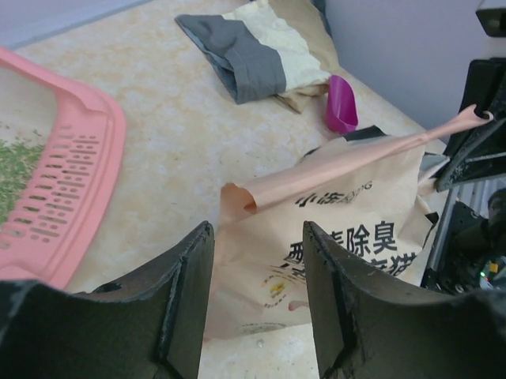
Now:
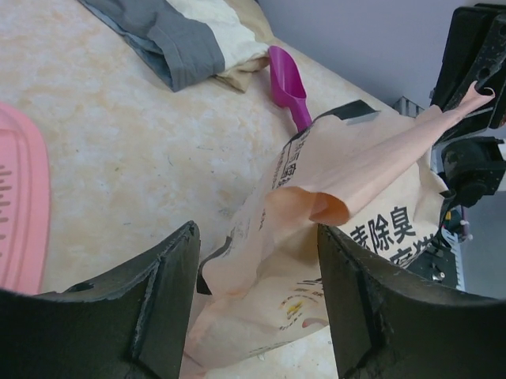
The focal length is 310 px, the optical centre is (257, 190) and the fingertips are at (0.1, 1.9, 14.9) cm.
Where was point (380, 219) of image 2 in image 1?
[362, 229]
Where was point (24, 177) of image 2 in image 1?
[106, 148]
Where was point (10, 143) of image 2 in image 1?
[103, 121]
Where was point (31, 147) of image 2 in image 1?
[115, 128]
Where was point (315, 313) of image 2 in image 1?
[298, 295]
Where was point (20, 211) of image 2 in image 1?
[98, 171]
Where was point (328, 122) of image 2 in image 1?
[336, 142]
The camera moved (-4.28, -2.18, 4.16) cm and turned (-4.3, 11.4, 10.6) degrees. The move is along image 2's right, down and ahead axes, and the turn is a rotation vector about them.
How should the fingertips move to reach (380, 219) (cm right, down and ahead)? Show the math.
Same point in image 1: (362, 229)
Lens distortion: small
Corrected for the turn = (362, 229) rotated by (4.3, -11.4, -10.6) degrees = (300, 191)
Shift in x = 300 - 380 = -80 px
Pixels from centre = 300 - 257 = 43 px
Depth = (focal length * move right - pixels from centre * move ahead) / shift = (310 * (-4.28) - 43 * 4.16) / (-80) = (-1326.8 - 178.88) / (-80) = -1505.68 / (-80) = 18.8 cm
Right of the camera = (x - centre x) * depth / focal length = (380 - 257) * 18.8 / 310 = 7.5 cm
Down from the camera = (y - centre y) * depth / focal length = (219 - 190) * 18.8 / 310 = 1.8 cm
Offset = (right, down, depth) - fingertips = (7.5, 1.8, 18.8) - (0.1, 1.9, 14.9) = (7.4, -0.1, 3.9) cm
Between the fingers? no
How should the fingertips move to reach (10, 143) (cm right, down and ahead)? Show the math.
Same point in image 1: (103, 121)
Lens distortion: small, but there's too little parallax to triangulate reliably
Estimated depth: about 24.7 cm
Right of the camera: about -19.9 cm
Down from the camera: about -3.8 cm
Offset = (right, down, depth) - fingertips = (-19.9, -3.8, 24.7) - (0.1, 1.9, 14.9) = (-20.0, -5.7, 9.8) cm
Between the fingers? no
